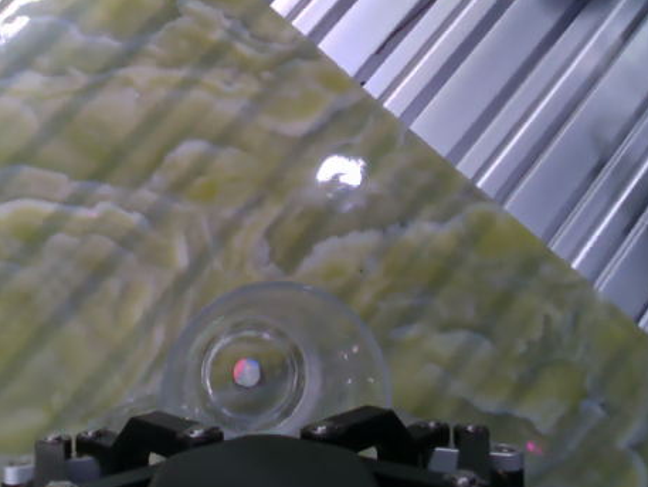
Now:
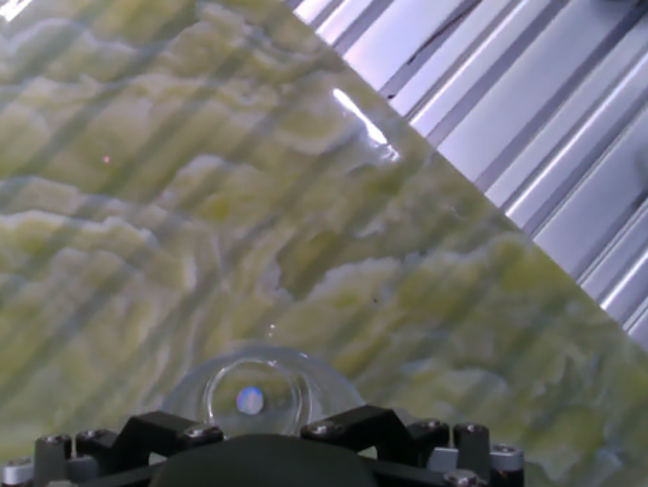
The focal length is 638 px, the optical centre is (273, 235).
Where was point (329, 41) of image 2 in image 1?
[304, 32]
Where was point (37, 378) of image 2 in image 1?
[34, 363]
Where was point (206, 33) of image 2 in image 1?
[188, 26]
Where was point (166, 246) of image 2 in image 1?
[157, 228]
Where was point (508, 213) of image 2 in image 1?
[479, 184]
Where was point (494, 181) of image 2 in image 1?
[463, 155]
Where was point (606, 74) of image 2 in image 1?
[556, 55]
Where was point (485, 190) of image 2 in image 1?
[456, 164]
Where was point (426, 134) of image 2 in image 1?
[398, 114]
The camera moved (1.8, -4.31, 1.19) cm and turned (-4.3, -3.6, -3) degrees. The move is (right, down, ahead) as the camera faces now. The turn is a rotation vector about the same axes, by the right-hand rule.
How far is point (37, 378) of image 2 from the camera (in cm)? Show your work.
Match in image 1: (34, 363)
Lens distortion: small
Corrected for the turn = (34, 363) rotated by (4.3, 3.6, 3) degrees = (76, 300)
Parallax in y = 300 - 378 = -78 px
Pixels from centre = 300 - 235 = 65 px
Depth = (focal length * move down - pixels from centre * move ahead) / parallax = (638 * (-4.31) - 65 * 1.19) / (-78) = (-2749.78 - 77.35) / (-78) = -2827.13 / (-78) = 36.2 cm
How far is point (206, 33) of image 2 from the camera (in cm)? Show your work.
Match in image 1: (188, 26)
Lens distortion: small
Corrected for the turn = (188, 26) rotated by (4.3, 3.6, 3) degrees = (239, -30)
Parallax in y = -30 - 33 = -63 px
Pixels from centre = -30 - 235 = -265 px
Depth = (focal length * move down - pixels from centre * move ahead) / parallax = (638 * (-4.31) - (-265) * 1.19) / (-63) = (-2749.78 - (-315.35)) / (-63) = -2434.43 / (-63) = 38.6 cm
